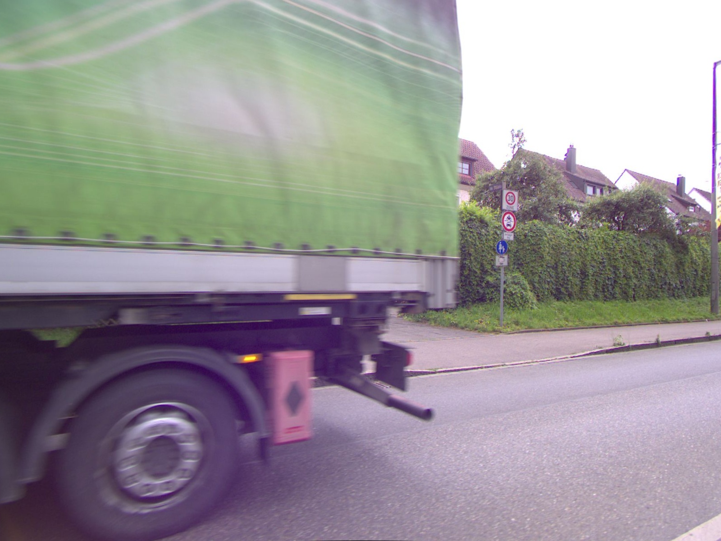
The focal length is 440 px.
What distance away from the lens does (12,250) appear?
87.4 inches

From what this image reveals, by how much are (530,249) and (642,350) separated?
6382 millimetres

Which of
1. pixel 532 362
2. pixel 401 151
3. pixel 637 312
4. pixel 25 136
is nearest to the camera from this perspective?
pixel 25 136

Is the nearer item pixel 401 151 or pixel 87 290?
pixel 87 290

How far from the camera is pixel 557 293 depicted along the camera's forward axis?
1710cm

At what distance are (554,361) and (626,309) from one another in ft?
32.5

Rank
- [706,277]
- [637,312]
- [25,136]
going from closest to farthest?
[25,136] < [637,312] < [706,277]

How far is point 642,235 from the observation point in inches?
810

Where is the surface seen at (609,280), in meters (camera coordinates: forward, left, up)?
(18.76, -10.56, -0.41)

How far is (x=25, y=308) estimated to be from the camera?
2.26m

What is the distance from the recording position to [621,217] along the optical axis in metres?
20.7

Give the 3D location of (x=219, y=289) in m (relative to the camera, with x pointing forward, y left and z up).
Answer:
(2.68, 0.85, -0.11)

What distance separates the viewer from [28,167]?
2.24 meters

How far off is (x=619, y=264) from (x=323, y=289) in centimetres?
1975

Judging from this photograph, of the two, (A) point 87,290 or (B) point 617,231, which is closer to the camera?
(A) point 87,290

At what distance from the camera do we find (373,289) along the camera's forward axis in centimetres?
332

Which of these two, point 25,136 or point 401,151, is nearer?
point 25,136

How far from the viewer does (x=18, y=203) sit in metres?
2.22

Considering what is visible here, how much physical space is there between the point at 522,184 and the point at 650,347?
32.4ft

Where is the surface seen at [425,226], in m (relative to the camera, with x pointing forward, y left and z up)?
(3.55, -0.52, 0.34)

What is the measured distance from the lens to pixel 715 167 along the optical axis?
63.5 feet

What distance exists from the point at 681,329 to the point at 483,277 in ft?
43.3

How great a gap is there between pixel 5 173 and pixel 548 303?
53.1 ft
